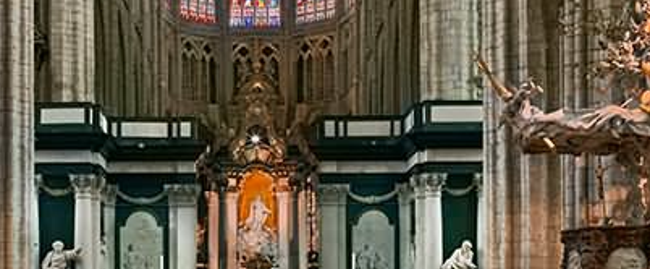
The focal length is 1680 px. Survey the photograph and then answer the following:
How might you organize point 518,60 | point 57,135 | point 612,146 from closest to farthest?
1. point 612,146
2. point 518,60
3. point 57,135

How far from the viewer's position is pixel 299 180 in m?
51.2

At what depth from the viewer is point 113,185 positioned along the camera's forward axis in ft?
162

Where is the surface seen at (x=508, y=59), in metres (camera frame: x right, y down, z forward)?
(3.87, -1.58, 35.76)

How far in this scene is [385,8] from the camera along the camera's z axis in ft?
197

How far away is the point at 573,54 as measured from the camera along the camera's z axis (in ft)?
97.0

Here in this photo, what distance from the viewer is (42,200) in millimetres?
46561

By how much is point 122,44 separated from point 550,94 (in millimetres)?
28630

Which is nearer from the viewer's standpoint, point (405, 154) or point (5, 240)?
point (5, 240)

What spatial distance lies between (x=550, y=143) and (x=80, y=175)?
79.5ft

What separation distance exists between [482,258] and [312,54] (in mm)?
32058

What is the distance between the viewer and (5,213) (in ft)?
119

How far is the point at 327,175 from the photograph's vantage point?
50.6 m

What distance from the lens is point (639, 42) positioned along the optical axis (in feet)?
78.3

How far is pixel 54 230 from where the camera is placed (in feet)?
153

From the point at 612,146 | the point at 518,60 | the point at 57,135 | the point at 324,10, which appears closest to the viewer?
the point at 612,146

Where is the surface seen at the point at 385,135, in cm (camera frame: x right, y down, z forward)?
(182, 3, 5061)

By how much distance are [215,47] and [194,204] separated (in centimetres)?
2824

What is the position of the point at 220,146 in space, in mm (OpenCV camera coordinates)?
(-3206, 372, 51616)

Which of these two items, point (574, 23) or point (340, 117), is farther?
point (340, 117)

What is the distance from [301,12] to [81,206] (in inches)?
1302

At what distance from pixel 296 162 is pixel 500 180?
1601 cm

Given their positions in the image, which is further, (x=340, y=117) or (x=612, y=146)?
(x=340, y=117)
